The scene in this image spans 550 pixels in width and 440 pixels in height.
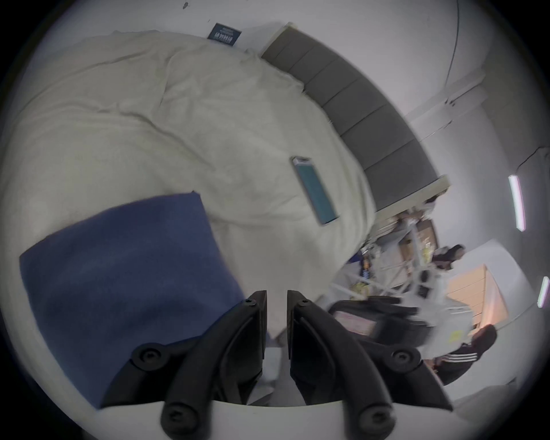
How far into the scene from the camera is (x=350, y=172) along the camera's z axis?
19.81 inches

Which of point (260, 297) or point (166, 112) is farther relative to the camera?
point (166, 112)

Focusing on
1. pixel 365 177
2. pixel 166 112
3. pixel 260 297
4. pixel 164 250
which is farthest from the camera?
pixel 365 177

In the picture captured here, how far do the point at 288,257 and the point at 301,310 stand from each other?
0.163m

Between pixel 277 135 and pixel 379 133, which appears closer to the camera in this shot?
pixel 277 135

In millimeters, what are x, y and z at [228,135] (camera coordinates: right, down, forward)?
(-80, -143, 246)

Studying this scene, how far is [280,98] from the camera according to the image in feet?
1.399

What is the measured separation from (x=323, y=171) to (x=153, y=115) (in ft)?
1.301

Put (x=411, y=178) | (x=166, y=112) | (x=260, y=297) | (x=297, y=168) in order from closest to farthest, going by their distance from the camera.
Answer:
1. (x=260, y=297)
2. (x=166, y=112)
3. (x=297, y=168)
4. (x=411, y=178)

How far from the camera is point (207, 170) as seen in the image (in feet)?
0.657

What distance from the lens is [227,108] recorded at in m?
0.267

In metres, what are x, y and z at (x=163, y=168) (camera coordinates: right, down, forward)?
(-0.134, -0.062, 0.161)

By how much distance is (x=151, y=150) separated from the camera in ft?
0.503

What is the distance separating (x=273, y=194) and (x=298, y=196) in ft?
0.215

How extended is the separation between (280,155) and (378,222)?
508 millimetres

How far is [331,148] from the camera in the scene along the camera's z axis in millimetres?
496

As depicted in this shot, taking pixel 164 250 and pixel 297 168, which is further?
pixel 297 168

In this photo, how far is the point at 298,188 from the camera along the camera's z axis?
322 mm

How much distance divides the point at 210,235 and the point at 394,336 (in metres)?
0.208

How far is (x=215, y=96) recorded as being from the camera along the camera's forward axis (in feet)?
0.842

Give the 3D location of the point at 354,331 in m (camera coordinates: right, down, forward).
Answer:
(0.076, 0.106, 0.121)

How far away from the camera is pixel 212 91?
0.256 meters

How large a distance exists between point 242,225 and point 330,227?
0.707ft
